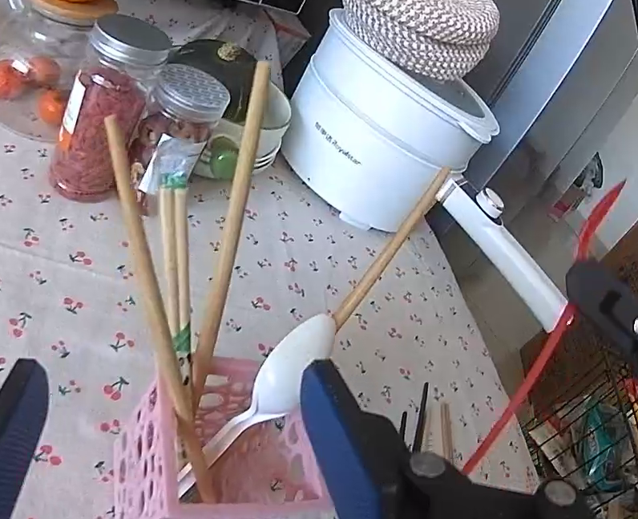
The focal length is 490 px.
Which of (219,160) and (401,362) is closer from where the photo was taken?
(219,160)

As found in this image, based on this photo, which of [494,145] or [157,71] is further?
[494,145]

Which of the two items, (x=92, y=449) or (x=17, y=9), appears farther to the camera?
(x=17, y=9)

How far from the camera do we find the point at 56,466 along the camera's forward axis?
0.742 ft

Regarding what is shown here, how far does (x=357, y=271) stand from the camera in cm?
51.3

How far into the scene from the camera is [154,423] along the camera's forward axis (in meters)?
0.201

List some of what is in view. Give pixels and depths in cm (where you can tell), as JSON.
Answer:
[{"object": "pink perforated utensil basket", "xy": [224, 480]}, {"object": "basket stand glass jars", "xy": [90, 155]}, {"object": "cherry-print tablecloth", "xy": [2, 254], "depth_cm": 28.6}, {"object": "white plastic spoon", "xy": [287, 375], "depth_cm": 20.9}]

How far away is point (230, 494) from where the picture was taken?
278 mm

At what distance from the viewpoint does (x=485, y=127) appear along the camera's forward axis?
486 mm

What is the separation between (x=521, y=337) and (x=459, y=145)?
1.044 metres

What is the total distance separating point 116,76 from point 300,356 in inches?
8.86

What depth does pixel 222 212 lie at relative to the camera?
1.488ft

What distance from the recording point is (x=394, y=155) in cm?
49.3

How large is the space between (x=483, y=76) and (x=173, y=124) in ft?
1.668

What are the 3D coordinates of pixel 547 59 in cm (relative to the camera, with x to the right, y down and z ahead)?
(33.8, -26.1, 59.7)

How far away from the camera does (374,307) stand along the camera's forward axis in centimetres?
48.8

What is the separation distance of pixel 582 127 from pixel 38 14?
3.201 ft

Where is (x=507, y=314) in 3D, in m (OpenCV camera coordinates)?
(0.568, 0.160, 1.380)
